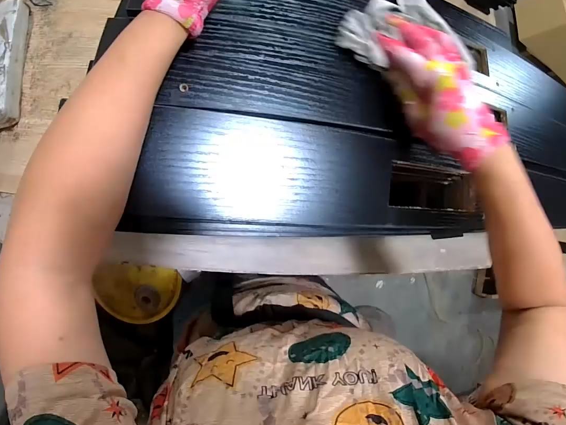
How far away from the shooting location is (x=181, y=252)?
479 mm

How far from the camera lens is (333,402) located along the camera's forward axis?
0.190 m

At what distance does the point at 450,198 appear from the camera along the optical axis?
38.7cm

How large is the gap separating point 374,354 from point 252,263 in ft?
0.972

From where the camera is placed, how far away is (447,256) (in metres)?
0.613

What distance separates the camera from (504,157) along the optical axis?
227 mm

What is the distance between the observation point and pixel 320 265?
1.715 feet

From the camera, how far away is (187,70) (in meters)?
0.242

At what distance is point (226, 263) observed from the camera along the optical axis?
49.2 centimetres

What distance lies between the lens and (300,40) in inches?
10.57

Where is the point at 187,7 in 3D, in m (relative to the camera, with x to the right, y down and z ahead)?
(-0.074, -0.142, 0.191)

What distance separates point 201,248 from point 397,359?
0.339 metres

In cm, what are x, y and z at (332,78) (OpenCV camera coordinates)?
(4.4, -12.3, 27.9)

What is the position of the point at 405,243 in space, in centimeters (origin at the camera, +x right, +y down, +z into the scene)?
(23.1, 6.2, 58.6)
